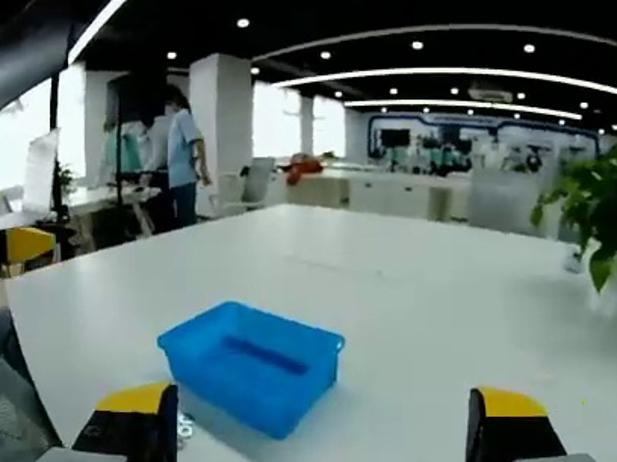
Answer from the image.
How far from the camera would you say the spot at x=413, y=338 is? Give it in millimeters. Just the number.
392
Give an estimate of the distance between the container at x=248, y=363 and the spot at x=437, y=239. Give it in millimeters. Just the number.
697
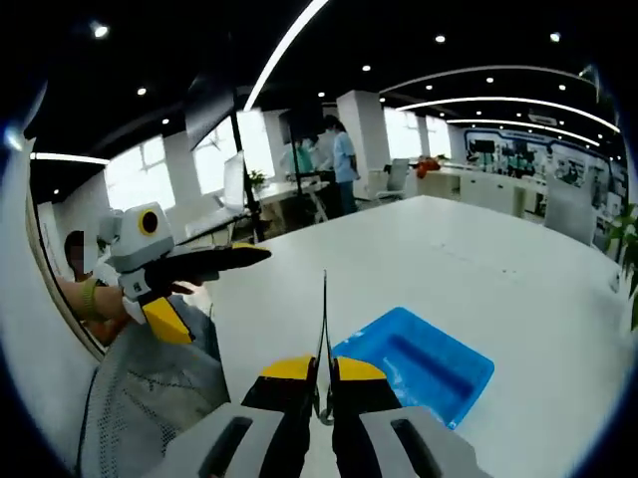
How far from the camera would you say the spot at x=391, y=96 is? Give it in millimeters. Just the number.
3362
Give an estimate of the distance between the spot at x=456, y=344 and the spot at x=333, y=122. Give it in millimeters. Just the number.
2437
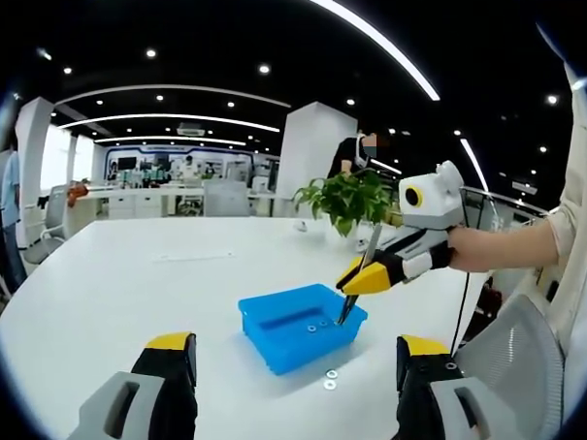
How far from the camera would you say the spot at x=309, y=370 is? Give it in millimeters. Just the number.
216
Give an estimate of the distance between the spot at x=219, y=249 and the tweezers at x=346, y=308. Give it in millimeters. Just the number.
503
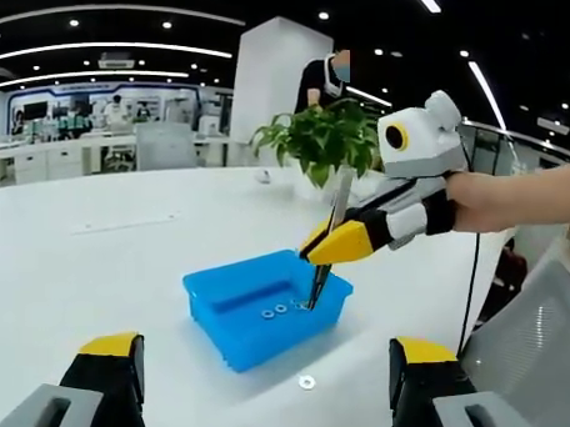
How far from the camera would you say the potted plant at x=325, y=135 is? Give it in millimeters. Just the number.
681
Give an estimate of the distance between the potted plant at x=325, y=135 and the blue container at x=230, y=312. Give it in millimeters. Just the number.
532
